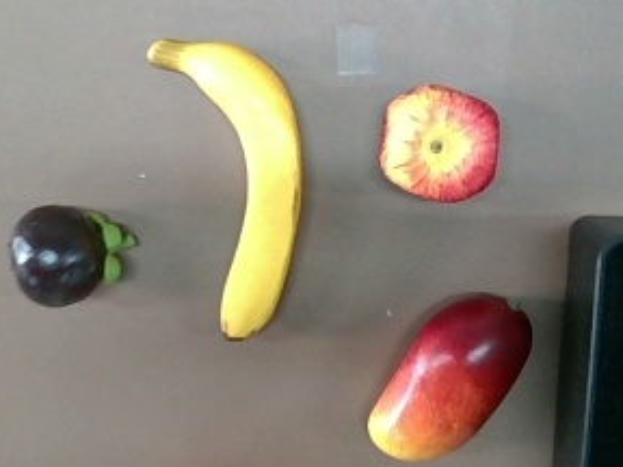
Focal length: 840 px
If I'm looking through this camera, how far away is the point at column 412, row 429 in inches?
approx. 19.9 inches
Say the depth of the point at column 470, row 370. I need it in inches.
approx. 19.3 inches
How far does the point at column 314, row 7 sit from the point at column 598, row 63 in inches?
approx. 6.9 inches
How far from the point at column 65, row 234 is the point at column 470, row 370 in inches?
approx. 9.8 inches
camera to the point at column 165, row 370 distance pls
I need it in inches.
approx. 22.1 inches
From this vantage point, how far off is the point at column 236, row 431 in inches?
approx. 22.3 inches
